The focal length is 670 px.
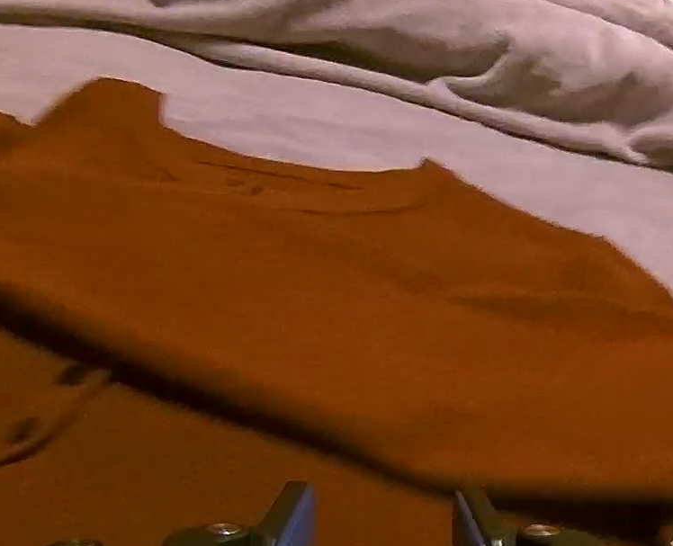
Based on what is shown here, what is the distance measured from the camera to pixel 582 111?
21.82 inches

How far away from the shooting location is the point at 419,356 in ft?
0.822

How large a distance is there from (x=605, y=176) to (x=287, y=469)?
40.9 centimetres

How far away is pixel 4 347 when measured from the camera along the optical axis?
21.0cm

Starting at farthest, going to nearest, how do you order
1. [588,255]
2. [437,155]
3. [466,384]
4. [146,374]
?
[437,155] → [588,255] → [466,384] → [146,374]

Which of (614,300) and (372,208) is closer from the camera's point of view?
(614,300)

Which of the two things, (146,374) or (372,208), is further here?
(372,208)

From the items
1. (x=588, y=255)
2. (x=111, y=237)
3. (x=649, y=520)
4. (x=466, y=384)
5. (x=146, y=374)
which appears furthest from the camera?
(x=588, y=255)

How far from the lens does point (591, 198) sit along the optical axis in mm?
452

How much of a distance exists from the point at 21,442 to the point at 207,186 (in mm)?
193

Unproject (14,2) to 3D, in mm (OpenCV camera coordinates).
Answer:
(-354, -304, 636)

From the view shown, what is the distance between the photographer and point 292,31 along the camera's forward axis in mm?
587

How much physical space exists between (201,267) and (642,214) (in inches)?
12.71

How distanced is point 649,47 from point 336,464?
533mm

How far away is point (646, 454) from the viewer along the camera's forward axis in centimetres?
21.2

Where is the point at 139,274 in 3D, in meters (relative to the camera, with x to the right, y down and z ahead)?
(-0.078, 0.000, 0.261)

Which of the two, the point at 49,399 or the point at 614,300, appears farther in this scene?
the point at 614,300

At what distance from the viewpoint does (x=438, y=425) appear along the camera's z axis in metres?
0.217

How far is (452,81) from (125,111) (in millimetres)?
294

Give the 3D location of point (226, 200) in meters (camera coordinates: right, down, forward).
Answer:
(-0.053, -0.036, 0.322)

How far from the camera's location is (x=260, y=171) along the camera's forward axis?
1.244 feet

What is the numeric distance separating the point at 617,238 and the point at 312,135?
210 millimetres

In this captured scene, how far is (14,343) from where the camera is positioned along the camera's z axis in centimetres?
21.3
